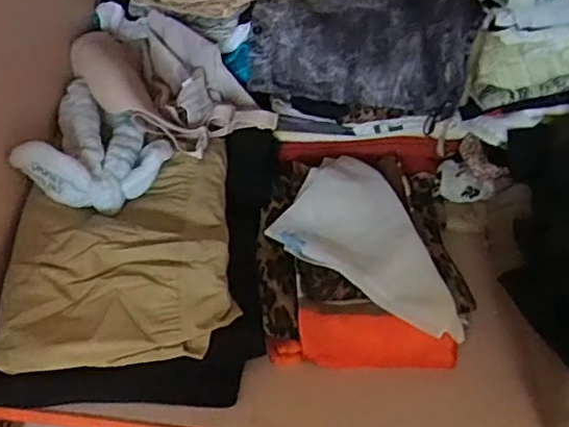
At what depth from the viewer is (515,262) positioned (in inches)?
29.22

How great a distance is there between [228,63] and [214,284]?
35.3 cm

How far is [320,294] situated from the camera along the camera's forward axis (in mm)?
674

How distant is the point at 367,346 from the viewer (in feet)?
2.066

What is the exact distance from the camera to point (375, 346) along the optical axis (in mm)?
631

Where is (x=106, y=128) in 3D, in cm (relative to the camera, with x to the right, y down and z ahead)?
(-20.6, -9.8, 70.0)

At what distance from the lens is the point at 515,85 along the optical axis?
2.483ft

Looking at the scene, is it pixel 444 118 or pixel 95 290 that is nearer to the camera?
pixel 95 290

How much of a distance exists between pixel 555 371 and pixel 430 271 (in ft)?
0.522

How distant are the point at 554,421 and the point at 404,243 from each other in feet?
0.753

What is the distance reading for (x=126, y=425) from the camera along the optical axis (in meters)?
0.588

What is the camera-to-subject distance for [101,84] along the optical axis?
2.209 feet

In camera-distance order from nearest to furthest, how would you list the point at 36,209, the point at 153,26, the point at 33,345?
the point at 33,345
the point at 36,209
the point at 153,26

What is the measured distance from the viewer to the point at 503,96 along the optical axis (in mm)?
770

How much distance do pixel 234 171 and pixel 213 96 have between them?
11.5cm

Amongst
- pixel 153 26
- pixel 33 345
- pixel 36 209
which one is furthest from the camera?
pixel 153 26

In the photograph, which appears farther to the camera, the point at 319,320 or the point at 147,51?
the point at 147,51

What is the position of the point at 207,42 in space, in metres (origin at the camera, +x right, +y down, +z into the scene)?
(-0.098, -0.218, 0.774)

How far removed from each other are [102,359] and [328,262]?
0.872 feet

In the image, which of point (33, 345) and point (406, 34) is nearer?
point (33, 345)

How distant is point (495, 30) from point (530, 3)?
6.3 centimetres

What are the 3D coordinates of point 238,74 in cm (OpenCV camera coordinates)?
(-6.2, -18.4, 80.8)

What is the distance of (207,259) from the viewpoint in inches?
23.32
